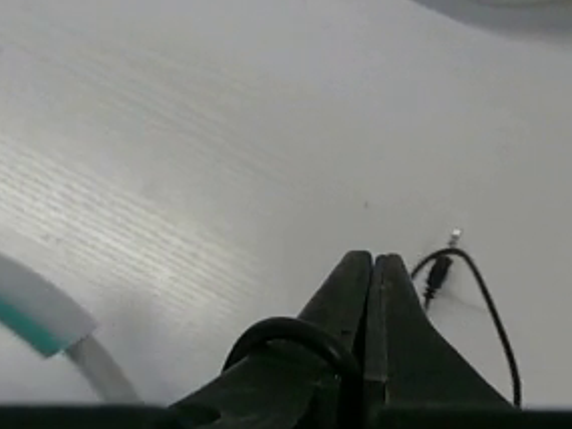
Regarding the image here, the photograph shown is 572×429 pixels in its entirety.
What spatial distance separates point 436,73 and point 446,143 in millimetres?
37

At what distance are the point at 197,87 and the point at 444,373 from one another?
30.7 centimetres

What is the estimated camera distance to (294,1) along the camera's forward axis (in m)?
0.390

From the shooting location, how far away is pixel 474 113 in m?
0.379

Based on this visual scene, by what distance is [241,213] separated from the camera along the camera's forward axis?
0.366 metres

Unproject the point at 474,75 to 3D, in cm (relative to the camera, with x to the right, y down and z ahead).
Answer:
(9.4, -7.0, 38.4)

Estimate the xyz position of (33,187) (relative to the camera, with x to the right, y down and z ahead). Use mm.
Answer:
(-110, -13, 367)

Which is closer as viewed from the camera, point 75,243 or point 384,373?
point 384,373

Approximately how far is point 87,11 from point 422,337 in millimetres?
327

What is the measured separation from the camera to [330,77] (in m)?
0.381

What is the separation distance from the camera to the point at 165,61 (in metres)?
0.381

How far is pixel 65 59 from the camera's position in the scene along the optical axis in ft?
1.247

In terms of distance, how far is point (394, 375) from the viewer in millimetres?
87

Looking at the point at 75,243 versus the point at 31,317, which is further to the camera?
the point at 75,243

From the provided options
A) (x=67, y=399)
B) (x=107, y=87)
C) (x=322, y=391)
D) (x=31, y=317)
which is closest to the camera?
(x=322, y=391)

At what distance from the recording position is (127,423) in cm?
3.5

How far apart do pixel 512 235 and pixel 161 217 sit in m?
0.163
